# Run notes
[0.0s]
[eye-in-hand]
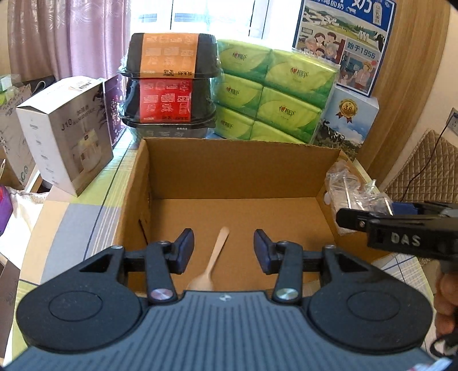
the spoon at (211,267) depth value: 29 cm
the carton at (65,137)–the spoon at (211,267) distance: 31 cm
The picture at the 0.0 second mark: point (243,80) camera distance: 42 cm
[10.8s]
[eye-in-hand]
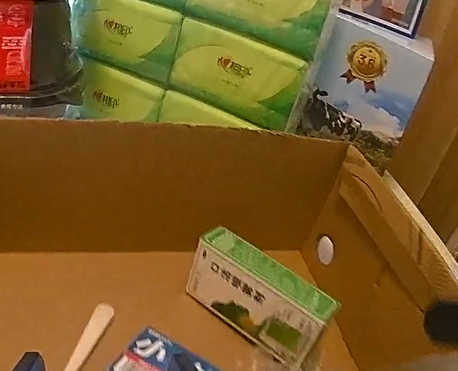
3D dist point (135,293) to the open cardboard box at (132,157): 11 cm
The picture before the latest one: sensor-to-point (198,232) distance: 33 cm
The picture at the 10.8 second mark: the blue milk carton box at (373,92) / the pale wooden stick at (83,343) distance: 42 cm
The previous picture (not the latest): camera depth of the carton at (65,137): 27 cm
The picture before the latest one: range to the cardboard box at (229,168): 34 cm
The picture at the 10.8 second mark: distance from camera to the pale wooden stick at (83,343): 32 cm
